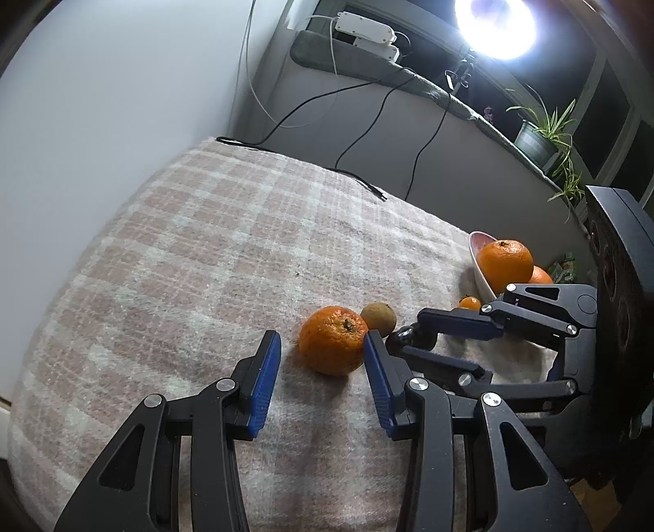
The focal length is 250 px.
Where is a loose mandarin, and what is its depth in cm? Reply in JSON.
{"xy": [332, 339], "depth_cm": 12.0}
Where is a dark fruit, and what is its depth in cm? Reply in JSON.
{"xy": [403, 338], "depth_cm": 15.8}
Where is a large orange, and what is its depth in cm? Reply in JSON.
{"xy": [505, 264], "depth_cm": 21.4}
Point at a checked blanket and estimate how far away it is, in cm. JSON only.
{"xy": [204, 245], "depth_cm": 16.3}
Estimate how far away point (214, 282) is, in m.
0.147
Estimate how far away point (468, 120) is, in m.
0.427
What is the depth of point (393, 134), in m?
0.486
